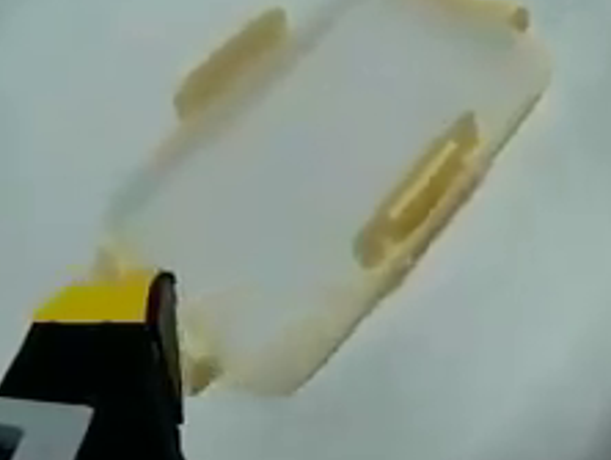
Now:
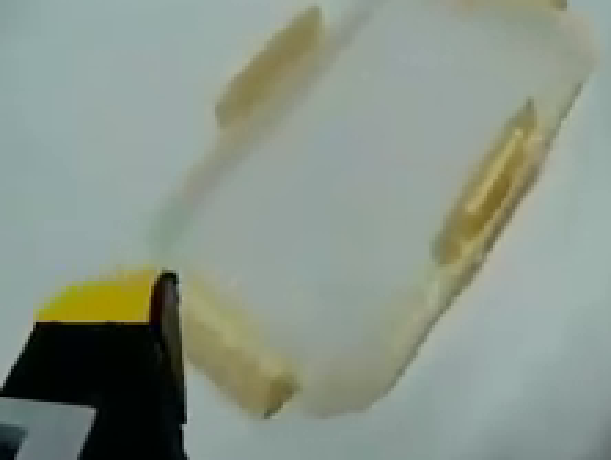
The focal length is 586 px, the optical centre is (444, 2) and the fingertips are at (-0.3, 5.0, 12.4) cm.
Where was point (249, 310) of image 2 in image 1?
[190, 295]
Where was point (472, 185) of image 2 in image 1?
[397, 192]
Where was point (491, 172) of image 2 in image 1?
[419, 180]
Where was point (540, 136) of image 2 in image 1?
[483, 149]
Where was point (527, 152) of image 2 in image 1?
[465, 164]
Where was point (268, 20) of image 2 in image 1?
[234, 20]
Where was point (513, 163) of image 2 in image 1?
[446, 174]
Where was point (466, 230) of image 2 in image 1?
[392, 233]
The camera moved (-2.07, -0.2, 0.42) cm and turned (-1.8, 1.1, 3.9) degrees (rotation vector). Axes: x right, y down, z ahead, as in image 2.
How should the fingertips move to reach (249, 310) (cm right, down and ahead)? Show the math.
Same point in image 1: (190, 295)
Lens distortion: too large to triangulate
Depth by eye ~ 17.6 cm
Right of the camera ~ -6.8 cm
Down from the camera ~ 10.8 cm
From the fingertips = (right, down, depth) - fingertips = (-6.8, 10.8, 17.6) - (-0.3, 5.0, 12.4) = (-6.5, 5.8, 5.2) cm
Would closing now pinch that exact spot? no
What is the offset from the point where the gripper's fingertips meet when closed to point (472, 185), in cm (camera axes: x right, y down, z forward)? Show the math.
Same point in image 1: (397, 192)
Lens distortion: small
Corrected for the turn = (397, 192) rotated by (1.8, -1.1, -3.9) degrees = (398, 175)
Disparity in x = 398 - 472 = -74 px
Pixels from centre = 398 - 444 = -46 px
Depth = (focal length * move right - pixels from centre * move ahead) / disparity = (586 * (-2.07) - (-46) * 0.42) / (-74) = (-1213.02 - (-19.32)) / (-74) = -1193.7 / (-74) = 16.1 cm
Right of the camera ~ 0.8 cm
Down from the camera ~ 5.2 cm
From the fingertips = (right, down, depth) - fingertips = (0.8, 5.2, 16.1) - (-0.3, 5.0, 12.4) = (1.1, 0.2, 3.7) cm
Would closing now pinch that exact spot? no
